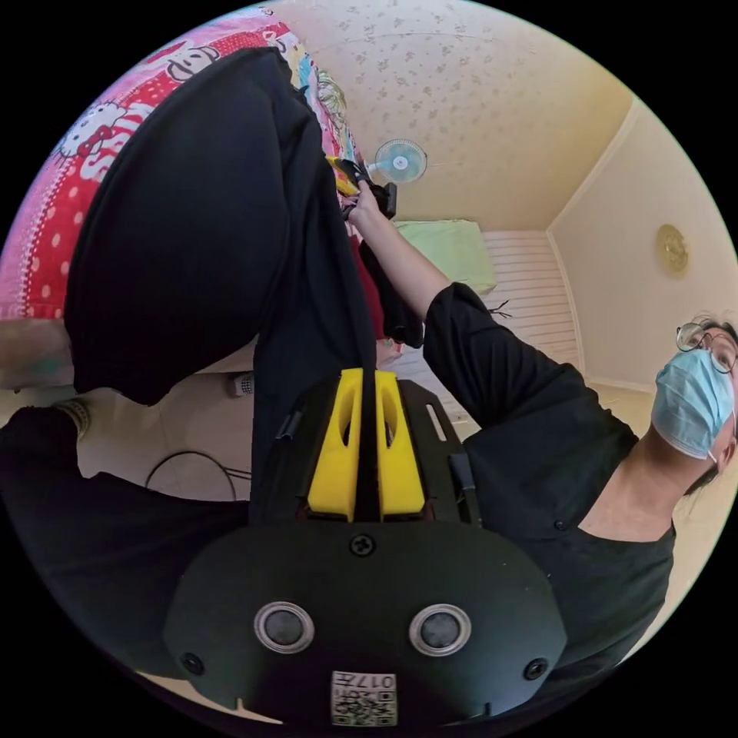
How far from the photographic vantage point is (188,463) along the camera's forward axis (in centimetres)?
59.0

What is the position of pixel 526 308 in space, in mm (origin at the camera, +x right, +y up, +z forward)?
(2123, 960, 2461)

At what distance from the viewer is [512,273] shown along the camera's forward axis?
2448mm

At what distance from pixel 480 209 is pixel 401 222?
104.0 centimetres

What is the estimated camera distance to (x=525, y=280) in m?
2.417

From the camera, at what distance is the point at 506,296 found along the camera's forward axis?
251.3 centimetres

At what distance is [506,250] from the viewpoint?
95.39 inches

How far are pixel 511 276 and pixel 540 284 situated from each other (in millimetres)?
481

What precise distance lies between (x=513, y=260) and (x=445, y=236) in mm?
1117

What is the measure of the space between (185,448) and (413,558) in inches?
35.98

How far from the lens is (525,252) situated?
2.357 metres

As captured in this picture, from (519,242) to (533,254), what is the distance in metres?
0.274

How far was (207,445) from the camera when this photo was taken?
0.684 metres

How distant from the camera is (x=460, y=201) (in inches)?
75.49

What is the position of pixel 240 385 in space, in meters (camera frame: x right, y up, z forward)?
(-0.581, -0.032, 0.840)

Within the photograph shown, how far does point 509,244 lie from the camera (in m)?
2.398

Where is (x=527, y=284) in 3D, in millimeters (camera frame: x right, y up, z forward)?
(2166, 1308, 2417)
